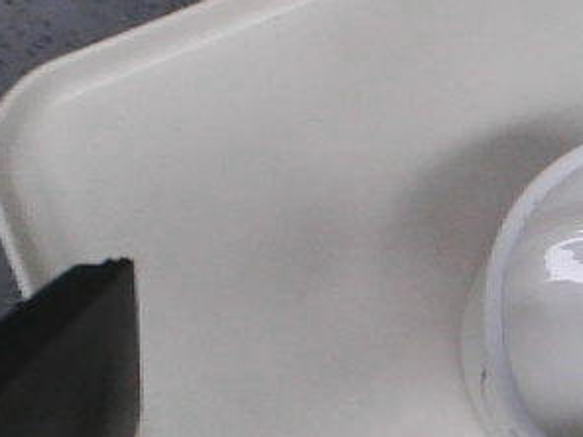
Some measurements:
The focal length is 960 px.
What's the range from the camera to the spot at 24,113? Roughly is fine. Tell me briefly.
Somewhere near 314mm.
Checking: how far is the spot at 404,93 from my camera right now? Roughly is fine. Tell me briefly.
319mm from the camera.
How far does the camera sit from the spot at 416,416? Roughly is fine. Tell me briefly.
About 301mm.
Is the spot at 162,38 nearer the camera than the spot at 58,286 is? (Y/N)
N.
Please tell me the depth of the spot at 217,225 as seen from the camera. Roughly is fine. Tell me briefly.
Close to 314mm.
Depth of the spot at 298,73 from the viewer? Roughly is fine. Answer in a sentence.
Its depth is about 321mm.
